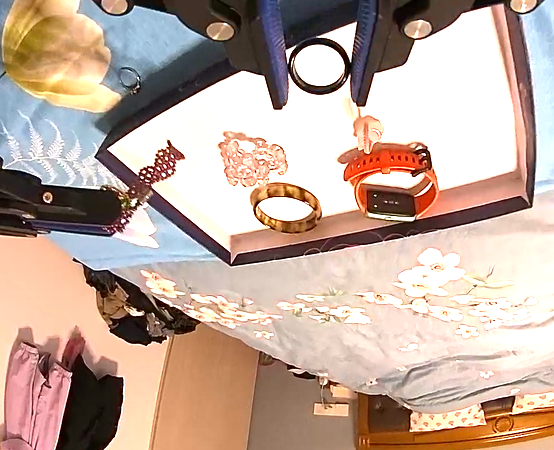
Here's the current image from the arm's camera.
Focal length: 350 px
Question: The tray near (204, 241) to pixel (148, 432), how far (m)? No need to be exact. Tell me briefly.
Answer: I get 1.9 meters.

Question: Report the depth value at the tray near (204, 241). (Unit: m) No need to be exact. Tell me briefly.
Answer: About 0.4 meters.

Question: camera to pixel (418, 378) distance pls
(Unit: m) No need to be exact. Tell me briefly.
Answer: Estimated at 1.4 meters.

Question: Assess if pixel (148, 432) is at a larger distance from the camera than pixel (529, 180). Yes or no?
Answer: yes

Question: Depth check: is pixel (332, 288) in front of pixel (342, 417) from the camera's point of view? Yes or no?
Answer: yes

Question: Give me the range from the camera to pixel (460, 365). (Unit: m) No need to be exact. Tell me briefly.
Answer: It's roughly 1.2 meters from the lens.

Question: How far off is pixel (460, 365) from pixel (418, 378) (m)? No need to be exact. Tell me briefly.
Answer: Looks like 0.3 meters.

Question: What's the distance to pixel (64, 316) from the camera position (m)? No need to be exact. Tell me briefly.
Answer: Around 1.5 meters.

